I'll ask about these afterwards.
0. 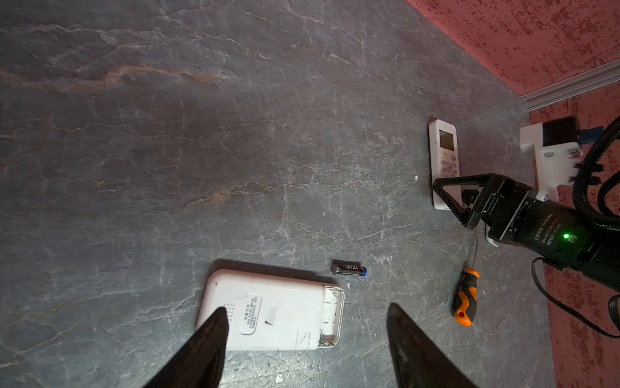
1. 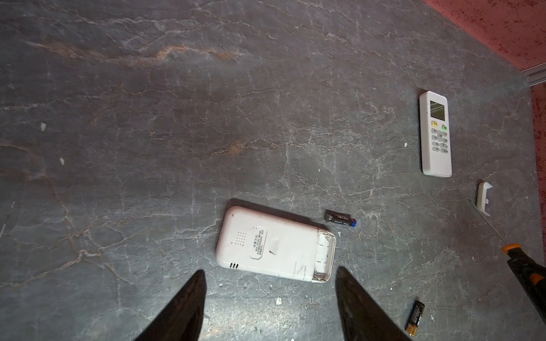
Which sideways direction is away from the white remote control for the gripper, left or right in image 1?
left
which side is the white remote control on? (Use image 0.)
right
